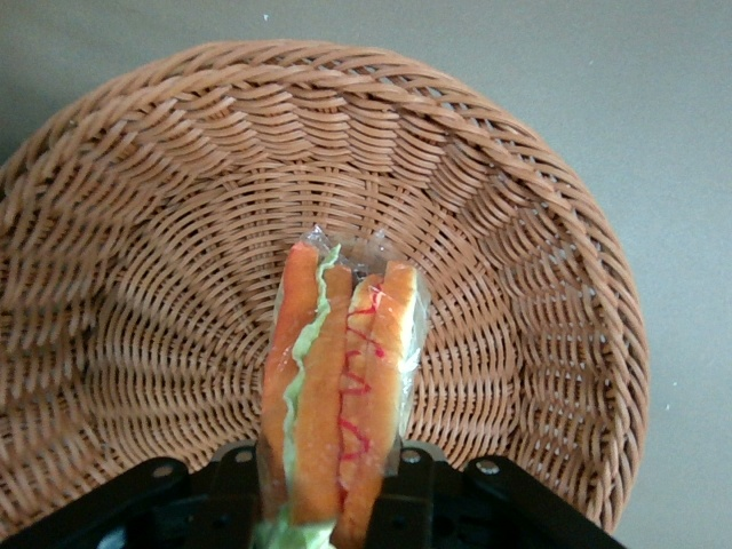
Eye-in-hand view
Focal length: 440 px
Is the point at (524, 384) more than 430 millimetres from where the picture was taken?
a) No
b) Yes
a

Report the depth value at the basket at (137, 285).
a) 620 millimetres
b) 300 millimetres
c) 209 millimetres
d) 431 millimetres
c

200 millimetres: is the sandwich at (339, 379) farther than that from the camera?
a) Yes
b) No
b

What's the range from the camera to the point at (270, 508)?
a) 306 millimetres
b) 183 millimetres
c) 65 millimetres
d) 109 millimetres
d

i need the depth for the point at (446, 231)
a) 210 millimetres
b) 387 millimetres
c) 113 millimetres
d) 61 millimetres
a

What depth does the camera see the point at (579, 514) at?
a) 46 millimetres
b) 195 millimetres
c) 95 millimetres
c

depth from camera for the point at (120, 345)
a) 98 millimetres
b) 214 millimetres
c) 145 millimetres
b

